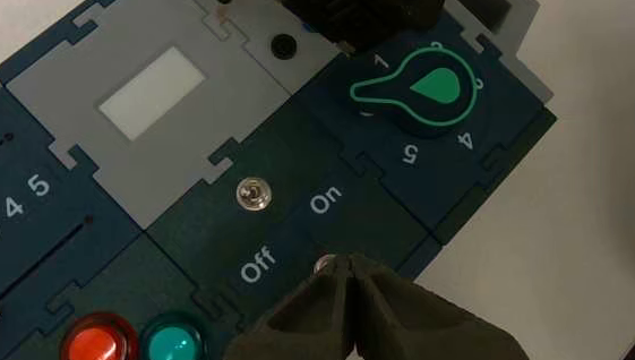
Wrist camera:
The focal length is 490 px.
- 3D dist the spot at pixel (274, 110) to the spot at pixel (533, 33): 179mm
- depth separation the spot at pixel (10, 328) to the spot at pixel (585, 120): 84mm
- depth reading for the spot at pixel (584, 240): 283mm
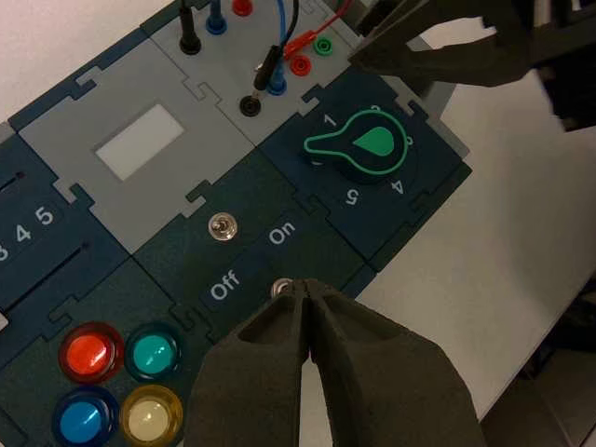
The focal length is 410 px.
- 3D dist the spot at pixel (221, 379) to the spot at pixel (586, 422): 646mm
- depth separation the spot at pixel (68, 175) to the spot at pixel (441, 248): 44mm
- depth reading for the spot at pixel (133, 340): 217mm
